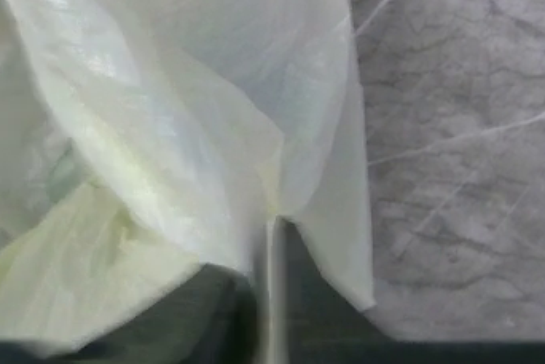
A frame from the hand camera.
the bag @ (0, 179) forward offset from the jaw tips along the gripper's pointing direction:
7.4 centimeters
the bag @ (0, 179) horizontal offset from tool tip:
Left by 11.2 centimeters
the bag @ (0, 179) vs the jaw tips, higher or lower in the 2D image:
Higher
